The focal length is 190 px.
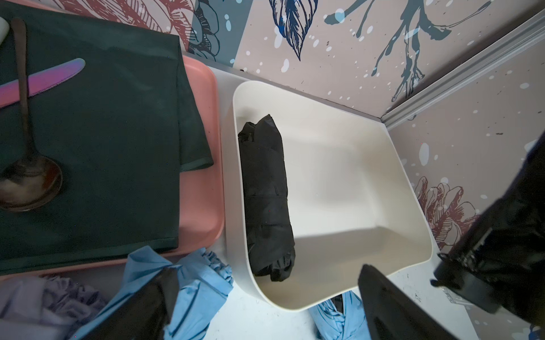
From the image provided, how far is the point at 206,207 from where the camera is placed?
236mm

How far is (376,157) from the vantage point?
426 millimetres

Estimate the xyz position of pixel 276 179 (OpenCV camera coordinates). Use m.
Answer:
(0.008, 0.015, 0.228)

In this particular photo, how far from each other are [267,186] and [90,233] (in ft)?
0.553

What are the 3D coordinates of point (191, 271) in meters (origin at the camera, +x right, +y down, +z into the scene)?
(-0.065, 0.083, 0.160)

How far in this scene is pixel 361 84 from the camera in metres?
0.541

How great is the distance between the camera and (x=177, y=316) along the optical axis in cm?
14.0

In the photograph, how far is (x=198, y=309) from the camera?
5.80 inches

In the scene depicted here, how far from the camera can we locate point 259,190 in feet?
0.692

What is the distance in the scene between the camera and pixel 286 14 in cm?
34.9

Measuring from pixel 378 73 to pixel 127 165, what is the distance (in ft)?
1.986

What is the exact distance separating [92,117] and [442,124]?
2.601 ft

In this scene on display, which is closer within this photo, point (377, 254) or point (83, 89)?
point (83, 89)

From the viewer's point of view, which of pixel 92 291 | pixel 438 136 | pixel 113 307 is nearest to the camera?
pixel 113 307

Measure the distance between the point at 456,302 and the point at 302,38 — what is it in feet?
2.094

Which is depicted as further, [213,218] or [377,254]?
[377,254]

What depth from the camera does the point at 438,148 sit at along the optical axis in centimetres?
57.0

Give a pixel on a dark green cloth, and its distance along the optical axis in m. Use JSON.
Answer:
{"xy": [103, 147], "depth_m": 0.199}
